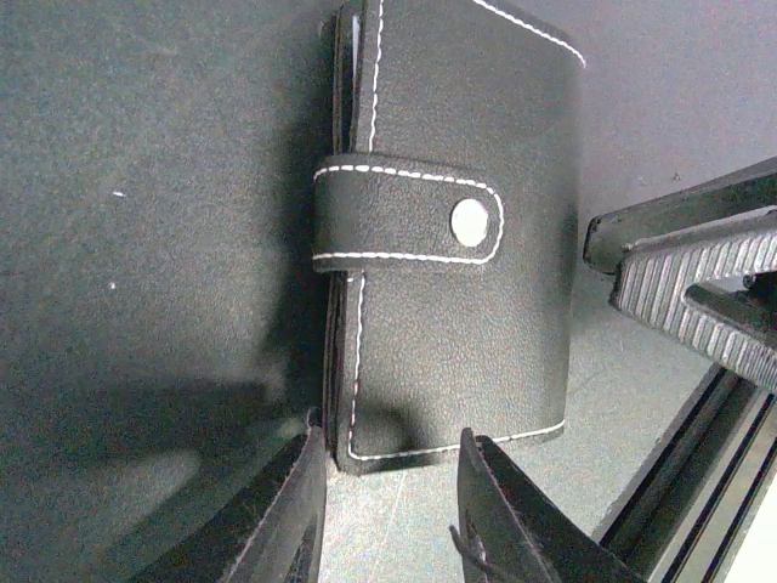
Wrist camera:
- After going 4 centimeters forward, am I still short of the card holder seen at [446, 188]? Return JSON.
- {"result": false}
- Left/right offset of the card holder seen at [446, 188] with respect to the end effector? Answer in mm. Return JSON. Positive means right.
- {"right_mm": 11}
